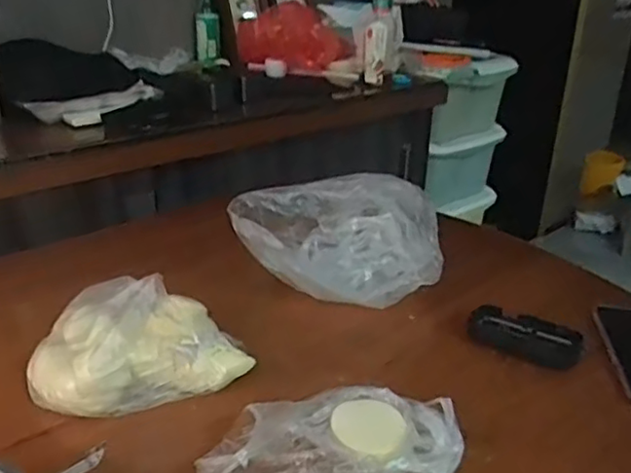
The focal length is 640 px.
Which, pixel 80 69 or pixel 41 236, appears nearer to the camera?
pixel 41 236

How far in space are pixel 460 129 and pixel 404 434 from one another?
124.3 cm

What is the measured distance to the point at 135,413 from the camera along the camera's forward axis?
0.562 m

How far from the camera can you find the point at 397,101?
1.444m

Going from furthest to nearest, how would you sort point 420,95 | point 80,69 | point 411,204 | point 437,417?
point 420,95, point 80,69, point 411,204, point 437,417

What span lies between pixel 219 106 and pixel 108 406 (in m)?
0.699

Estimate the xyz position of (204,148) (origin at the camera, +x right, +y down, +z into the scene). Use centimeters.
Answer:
(-20.0, -15.9, 116.1)

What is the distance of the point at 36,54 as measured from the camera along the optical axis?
1.077 meters

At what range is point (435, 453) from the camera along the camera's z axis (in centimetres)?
49.9

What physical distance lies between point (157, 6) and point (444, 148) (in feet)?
2.555

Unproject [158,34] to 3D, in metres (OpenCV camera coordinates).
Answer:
(-0.336, -0.432, 1.373)

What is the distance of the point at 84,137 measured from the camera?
102.1 centimetres

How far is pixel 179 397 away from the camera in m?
0.579

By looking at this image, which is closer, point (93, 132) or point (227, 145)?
point (93, 132)

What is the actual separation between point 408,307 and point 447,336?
0.059m

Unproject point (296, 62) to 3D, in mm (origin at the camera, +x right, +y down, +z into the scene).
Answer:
(-40, -362, 1339)

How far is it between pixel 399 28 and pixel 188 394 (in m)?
1.100

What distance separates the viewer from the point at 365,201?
0.727 meters

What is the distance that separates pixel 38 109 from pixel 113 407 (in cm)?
63.4

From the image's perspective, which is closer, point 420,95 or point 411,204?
point 411,204

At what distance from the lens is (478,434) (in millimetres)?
563

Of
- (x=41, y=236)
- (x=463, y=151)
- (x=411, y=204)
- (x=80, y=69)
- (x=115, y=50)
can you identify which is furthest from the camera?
(x=463, y=151)

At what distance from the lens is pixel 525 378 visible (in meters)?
0.634
